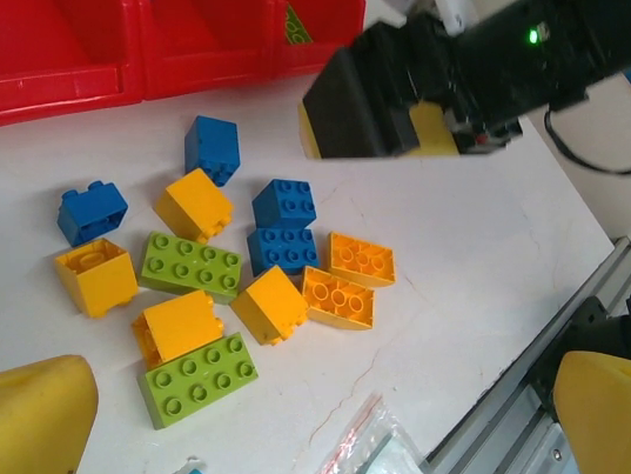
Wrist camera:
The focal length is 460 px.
Viewed from the camera, which direction does the blue brick at (89, 213) move if it trades places with the green lego at (187, 384): left or right?

Right

If someone pokes the right side of the blue brick at (89, 213) from the camera's perspective, does it slide farther or closer with respect to the green lego at (187, 384)?

Farther

Which word, right or left, makes 'the yellow lego at (95, 272) is not to the ___ of the gripper' false from the camera's view?

Left

